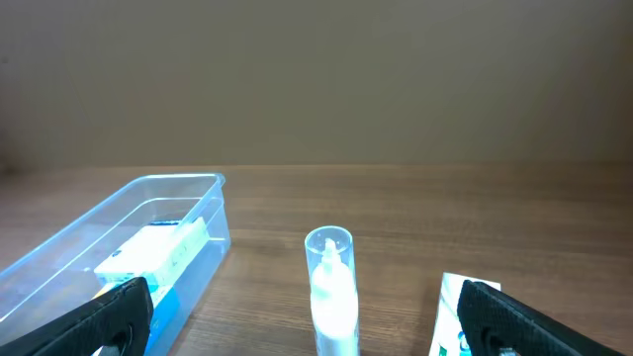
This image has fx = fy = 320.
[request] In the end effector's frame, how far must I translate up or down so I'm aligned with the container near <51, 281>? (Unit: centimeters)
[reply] 14.7 centimeters down
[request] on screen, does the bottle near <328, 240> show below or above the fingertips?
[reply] above
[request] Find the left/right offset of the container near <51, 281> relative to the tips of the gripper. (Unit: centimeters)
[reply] 25.3 centimeters to the left
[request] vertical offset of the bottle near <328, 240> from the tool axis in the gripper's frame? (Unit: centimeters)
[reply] 4.4 centimeters down
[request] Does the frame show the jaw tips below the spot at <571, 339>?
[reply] no
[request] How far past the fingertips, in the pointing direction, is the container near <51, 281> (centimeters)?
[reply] 16.2 centimeters
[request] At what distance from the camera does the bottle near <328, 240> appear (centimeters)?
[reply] 19.3 centimeters
